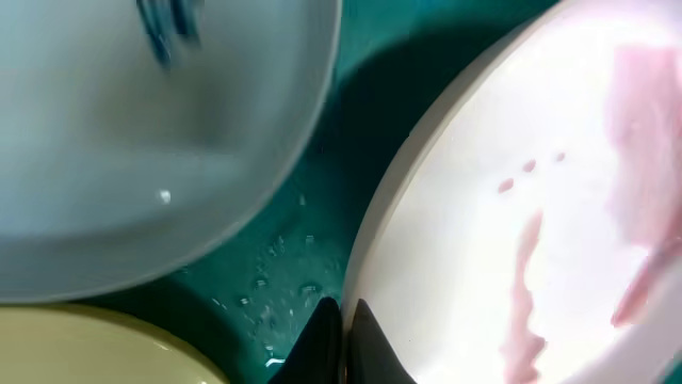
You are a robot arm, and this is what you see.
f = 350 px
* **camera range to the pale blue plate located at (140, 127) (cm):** 11.6
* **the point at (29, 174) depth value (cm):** 11.4
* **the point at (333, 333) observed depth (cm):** 7.3
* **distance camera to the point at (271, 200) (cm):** 13.7
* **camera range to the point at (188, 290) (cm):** 14.0
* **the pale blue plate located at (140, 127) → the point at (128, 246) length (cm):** 4.5
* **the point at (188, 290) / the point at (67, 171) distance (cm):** 6.1
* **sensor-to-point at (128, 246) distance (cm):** 12.7
